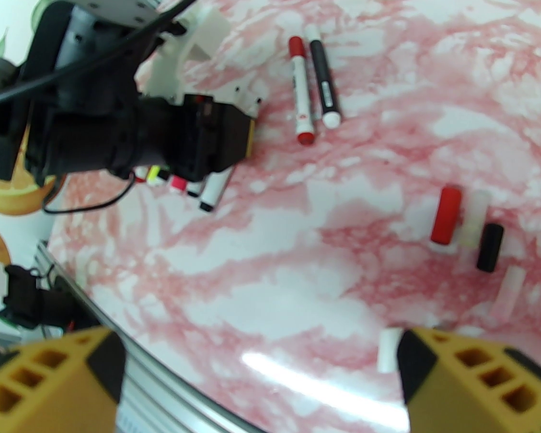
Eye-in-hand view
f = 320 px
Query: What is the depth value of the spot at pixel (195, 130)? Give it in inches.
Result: Somewhere near 9.0 inches.
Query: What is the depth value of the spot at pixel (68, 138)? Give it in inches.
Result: Somewhere near 6.1 inches.
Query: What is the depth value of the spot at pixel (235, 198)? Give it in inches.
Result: Somewhere near 12.3 inches.
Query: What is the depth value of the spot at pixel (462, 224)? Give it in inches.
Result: Somewhere near 7.6 inches.
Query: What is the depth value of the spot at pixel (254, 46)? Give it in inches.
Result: Somewhere near 14.7 inches.
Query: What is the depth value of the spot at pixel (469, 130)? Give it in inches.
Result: Somewhere near 8.1 inches.
